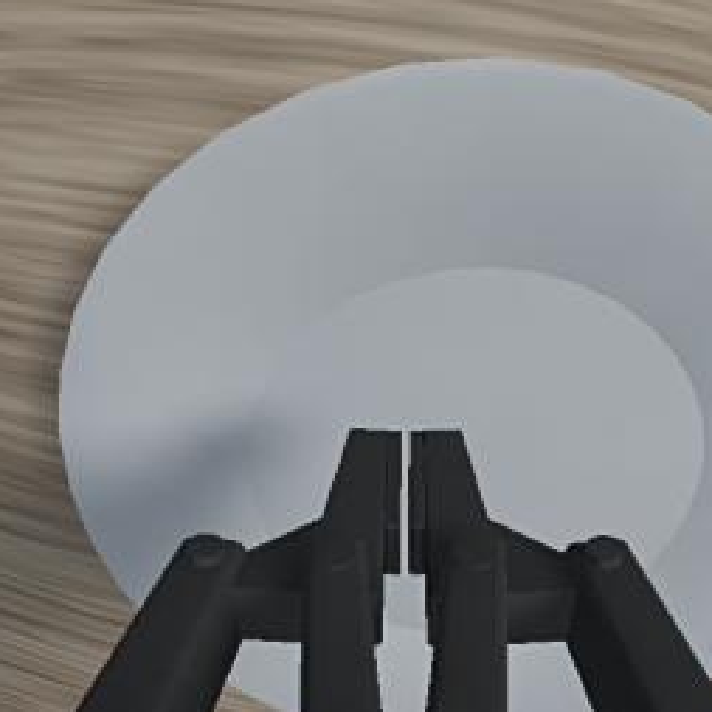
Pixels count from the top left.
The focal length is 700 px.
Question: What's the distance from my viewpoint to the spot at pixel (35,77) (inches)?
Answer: 4.9 in

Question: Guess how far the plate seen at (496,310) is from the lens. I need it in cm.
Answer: 13.0 cm

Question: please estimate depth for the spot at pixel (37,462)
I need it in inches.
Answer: 6.7 in

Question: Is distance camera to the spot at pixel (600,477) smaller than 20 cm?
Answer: Yes

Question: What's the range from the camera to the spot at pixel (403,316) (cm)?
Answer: 13.3 cm

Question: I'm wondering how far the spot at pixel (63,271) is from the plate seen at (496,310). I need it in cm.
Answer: 9.3 cm

